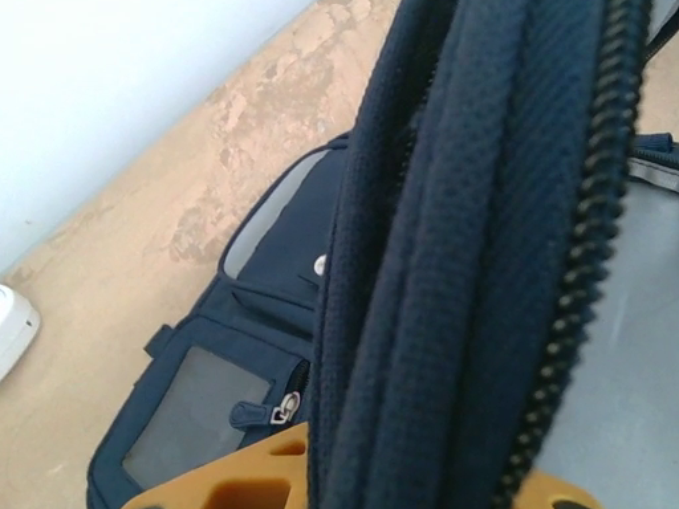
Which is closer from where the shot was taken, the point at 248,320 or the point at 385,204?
the point at 385,204

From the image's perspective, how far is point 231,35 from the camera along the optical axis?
1.940 ft

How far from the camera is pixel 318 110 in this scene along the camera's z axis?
0.49m

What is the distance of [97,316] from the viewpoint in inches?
17.41

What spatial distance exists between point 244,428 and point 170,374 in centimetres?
6.6

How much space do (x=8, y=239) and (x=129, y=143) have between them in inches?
6.19

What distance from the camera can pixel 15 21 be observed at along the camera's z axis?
17.53 inches

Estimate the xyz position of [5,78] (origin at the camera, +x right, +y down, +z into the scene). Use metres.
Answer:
(-0.296, -0.156, 0.462)

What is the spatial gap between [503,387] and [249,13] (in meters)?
0.63

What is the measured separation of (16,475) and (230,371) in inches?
9.10

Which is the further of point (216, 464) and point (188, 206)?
point (188, 206)

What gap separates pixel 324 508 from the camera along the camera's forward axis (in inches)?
2.20

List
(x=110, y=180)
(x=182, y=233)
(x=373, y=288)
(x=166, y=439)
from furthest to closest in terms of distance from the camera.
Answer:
(x=110, y=180) → (x=182, y=233) → (x=166, y=439) → (x=373, y=288)

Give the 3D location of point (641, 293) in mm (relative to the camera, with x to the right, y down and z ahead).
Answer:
(145, 19, 245)

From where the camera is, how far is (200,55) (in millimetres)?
578

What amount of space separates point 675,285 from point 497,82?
233mm

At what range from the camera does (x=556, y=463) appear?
22.2 centimetres

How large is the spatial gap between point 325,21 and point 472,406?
1.897ft

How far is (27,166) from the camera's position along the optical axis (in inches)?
20.17

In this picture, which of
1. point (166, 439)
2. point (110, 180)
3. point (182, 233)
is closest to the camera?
point (166, 439)

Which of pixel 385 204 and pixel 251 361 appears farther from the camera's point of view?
pixel 251 361

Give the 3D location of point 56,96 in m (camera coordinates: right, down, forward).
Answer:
(-0.270, -0.151, 0.497)

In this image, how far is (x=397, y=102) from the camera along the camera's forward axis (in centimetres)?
7.0
